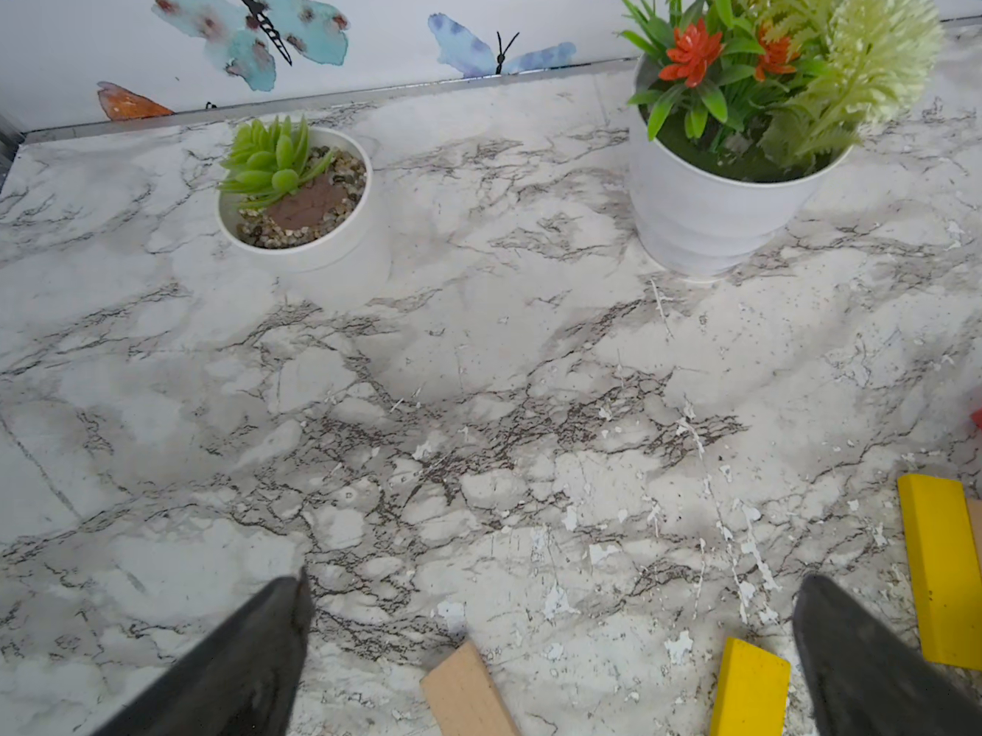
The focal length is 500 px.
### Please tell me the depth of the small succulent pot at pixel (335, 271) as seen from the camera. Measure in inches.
around 12.2 in

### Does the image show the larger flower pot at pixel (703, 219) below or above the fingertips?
above

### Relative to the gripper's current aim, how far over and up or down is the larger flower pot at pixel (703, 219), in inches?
right: 3.8 in; up: 0.1 in

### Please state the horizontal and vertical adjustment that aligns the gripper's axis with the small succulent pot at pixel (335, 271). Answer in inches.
left: 5.0 in; down: 1.1 in

